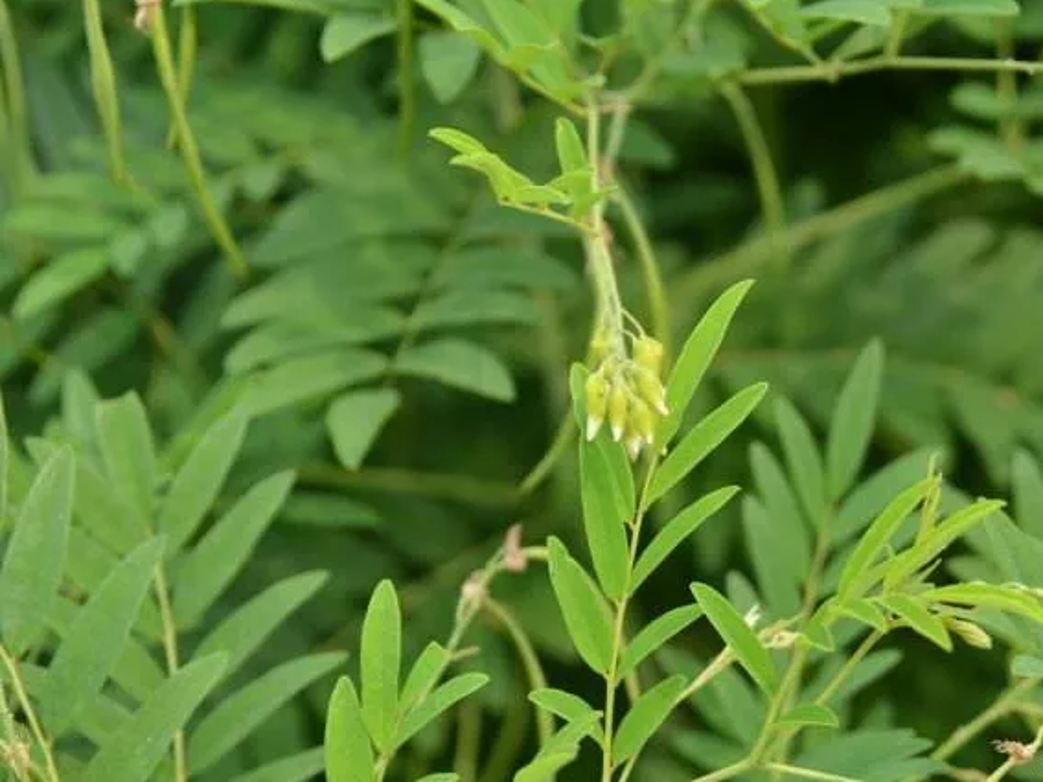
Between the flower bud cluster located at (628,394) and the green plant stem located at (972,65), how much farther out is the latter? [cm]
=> 9.0
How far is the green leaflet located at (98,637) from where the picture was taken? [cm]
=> 56.6
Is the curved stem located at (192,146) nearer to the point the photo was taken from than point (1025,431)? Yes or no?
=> yes
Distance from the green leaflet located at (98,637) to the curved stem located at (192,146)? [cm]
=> 13.9
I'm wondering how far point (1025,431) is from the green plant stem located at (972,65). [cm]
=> 18.6
